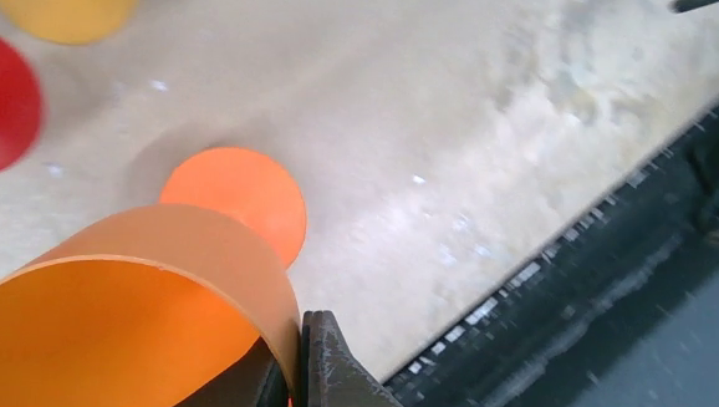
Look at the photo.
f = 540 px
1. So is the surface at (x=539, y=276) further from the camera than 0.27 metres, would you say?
Yes.
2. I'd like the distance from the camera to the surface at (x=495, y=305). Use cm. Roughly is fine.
Its depth is about 37 centimetres.
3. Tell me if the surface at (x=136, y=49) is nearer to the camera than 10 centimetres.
No.
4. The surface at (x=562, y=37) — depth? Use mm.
373 millimetres, roughly.
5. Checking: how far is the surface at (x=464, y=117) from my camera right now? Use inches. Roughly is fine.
It's roughly 14 inches from the lens.
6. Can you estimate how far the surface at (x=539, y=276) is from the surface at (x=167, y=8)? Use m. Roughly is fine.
My estimate is 0.29 metres.
